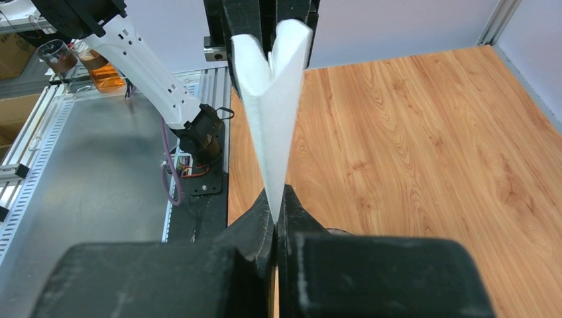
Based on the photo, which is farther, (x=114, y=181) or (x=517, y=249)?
(x=114, y=181)

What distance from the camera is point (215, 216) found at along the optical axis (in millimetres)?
576

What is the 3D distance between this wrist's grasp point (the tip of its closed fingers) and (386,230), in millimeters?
444

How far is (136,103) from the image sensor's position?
2.594 ft

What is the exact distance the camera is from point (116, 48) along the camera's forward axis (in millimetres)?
411

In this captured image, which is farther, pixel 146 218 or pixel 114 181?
pixel 114 181

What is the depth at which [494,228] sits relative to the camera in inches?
19.85

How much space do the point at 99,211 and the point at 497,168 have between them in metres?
0.84

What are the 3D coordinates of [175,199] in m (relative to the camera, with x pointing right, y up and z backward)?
(-0.221, -0.090, -0.609)

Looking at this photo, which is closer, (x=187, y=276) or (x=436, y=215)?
(x=187, y=276)

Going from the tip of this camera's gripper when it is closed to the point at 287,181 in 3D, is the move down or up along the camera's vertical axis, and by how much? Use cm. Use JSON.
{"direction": "down", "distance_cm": 3.4}

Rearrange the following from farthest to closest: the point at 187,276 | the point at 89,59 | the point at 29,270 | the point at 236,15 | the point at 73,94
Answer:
the point at 73,94
the point at 89,59
the point at 29,270
the point at 236,15
the point at 187,276

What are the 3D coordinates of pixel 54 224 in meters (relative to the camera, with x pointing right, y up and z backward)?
(-0.484, -0.145, -0.610)

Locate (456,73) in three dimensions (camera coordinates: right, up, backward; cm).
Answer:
(45.4, 21.3, -71.7)

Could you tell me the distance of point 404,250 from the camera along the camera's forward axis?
0.109 feet

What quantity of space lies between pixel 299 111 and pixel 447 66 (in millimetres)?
407

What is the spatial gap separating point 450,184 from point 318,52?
483 millimetres

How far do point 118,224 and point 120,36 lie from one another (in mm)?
380

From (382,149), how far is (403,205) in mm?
133

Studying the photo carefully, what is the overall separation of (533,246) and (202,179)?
626 millimetres

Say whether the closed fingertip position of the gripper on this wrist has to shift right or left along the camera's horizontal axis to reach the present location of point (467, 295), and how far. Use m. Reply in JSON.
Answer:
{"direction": "right", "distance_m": 0.026}

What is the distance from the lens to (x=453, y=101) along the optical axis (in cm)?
67.1

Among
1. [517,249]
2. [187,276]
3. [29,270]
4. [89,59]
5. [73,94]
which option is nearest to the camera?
[187,276]

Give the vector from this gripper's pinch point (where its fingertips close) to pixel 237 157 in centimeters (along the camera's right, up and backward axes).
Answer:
(-8.7, 1.8, -50.6)

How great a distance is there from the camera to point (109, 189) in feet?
2.11

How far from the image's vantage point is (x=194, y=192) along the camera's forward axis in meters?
0.61

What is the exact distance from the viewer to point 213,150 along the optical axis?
612 mm
